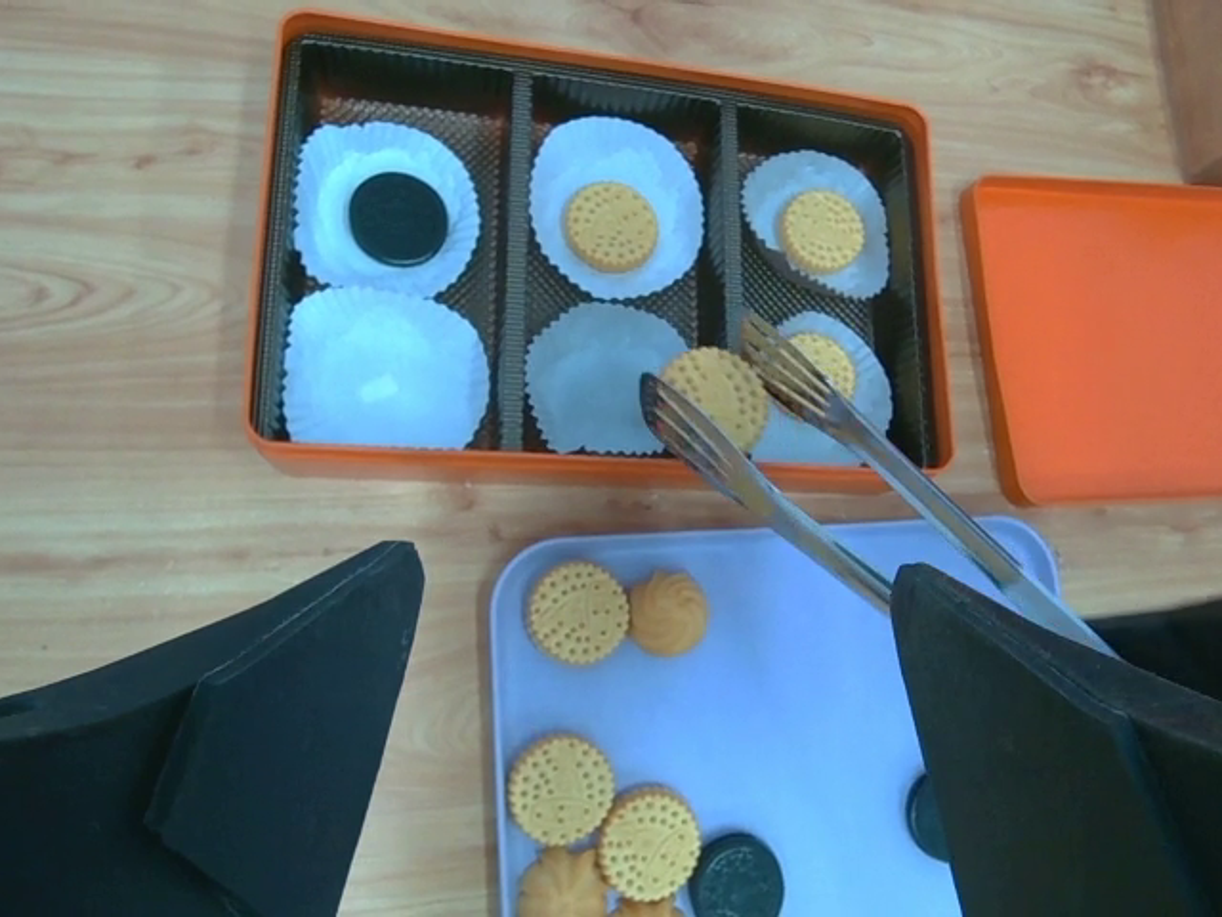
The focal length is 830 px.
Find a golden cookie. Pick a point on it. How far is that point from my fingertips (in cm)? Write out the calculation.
Where the fingertips would meet: at (652, 569), depth ≈ 14.9 cm
Golden cookie: at (560, 778), depth ≈ 36.8 cm
Ahead = object depth - fingertip depth = 36.8 - 14.9 = 21.9 cm
Right of the fingertips ≈ -4.2 cm
Down from the fingertips ≈ 12.1 cm
Straight-line distance = sqrt(ahead^2 + right^2 + down^2) = sqrt(21.9^2 + (-4.2)^2 + 12.1^2) = 25.4 cm
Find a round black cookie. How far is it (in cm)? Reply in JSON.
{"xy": [728, 877], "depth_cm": 37.8}
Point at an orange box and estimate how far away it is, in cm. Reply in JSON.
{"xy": [470, 86], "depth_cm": 39.8}
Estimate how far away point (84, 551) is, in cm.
35.0
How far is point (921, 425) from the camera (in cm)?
41.6
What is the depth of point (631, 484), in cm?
40.2
